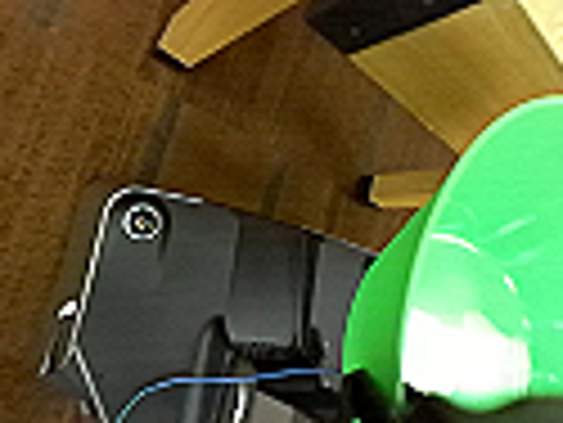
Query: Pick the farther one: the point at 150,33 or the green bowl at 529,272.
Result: The point at 150,33.
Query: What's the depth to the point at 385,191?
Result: 115.6 centimetres.
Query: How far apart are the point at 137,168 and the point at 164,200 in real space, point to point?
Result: 29.4 centimetres.
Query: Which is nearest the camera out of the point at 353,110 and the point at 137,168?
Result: The point at 137,168.
